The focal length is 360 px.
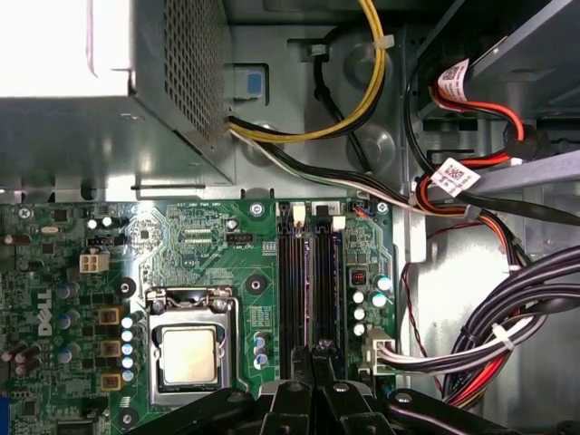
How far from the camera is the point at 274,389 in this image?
103 mm

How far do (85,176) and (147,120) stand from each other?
10.8 cm

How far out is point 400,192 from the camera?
0.222m

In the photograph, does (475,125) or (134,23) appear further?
(475,125)

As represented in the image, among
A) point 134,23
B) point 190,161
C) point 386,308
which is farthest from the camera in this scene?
point 386,308

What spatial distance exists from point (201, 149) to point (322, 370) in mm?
86

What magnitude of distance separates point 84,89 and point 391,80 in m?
0.197

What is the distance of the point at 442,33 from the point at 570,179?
12.0 cm

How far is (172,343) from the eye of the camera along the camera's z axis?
201mm

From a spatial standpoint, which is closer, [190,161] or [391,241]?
[190,161]

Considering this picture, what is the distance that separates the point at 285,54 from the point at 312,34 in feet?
0.069

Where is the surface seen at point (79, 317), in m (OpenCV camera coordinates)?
(-0.121, 0.055, 0.205)

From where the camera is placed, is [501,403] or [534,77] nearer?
[534,77]

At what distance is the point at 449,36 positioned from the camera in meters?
0.179

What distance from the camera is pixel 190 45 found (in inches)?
4.50

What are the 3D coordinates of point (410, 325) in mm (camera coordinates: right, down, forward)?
(75, 64, 221)

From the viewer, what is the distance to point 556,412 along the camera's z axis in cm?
22.9

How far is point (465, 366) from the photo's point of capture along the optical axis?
0.159 m

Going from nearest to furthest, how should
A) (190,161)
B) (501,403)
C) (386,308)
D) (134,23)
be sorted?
1. (134,23)
2. (190,161)
3. (386,308)
4. (501,403)

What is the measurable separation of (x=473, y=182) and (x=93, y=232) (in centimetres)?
19.7

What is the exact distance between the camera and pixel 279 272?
20.5cm

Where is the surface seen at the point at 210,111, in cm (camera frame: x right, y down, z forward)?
(-3.2, -4.5, 14.6)

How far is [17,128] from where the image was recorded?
0.087 metres
